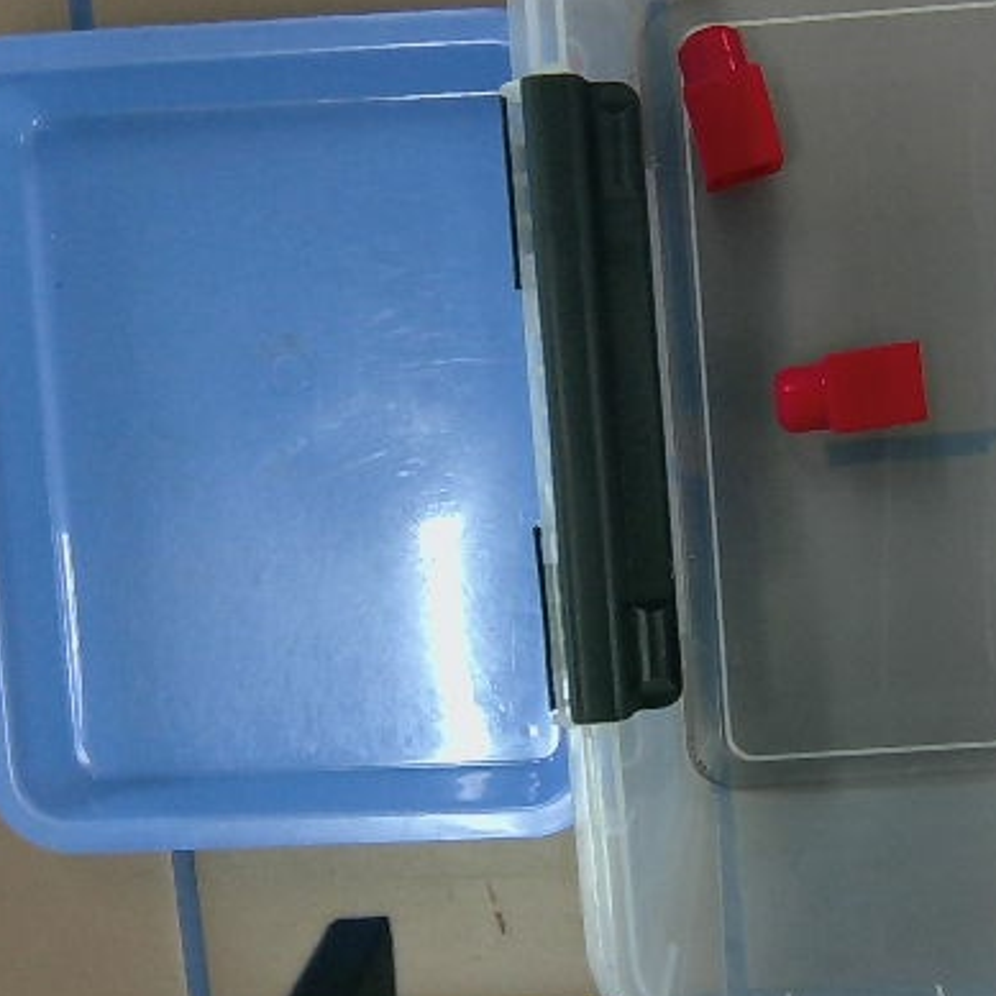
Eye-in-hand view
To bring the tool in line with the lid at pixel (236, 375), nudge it left.
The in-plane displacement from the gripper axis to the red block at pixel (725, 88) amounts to 0.8 cm to the right and 18.4 cm up.
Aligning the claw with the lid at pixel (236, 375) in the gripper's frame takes 19.9 cm to the left and 7.5 cm up.
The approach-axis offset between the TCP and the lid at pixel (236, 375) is 35.6 cm.
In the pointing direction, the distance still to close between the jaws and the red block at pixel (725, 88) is 31.5 cm.
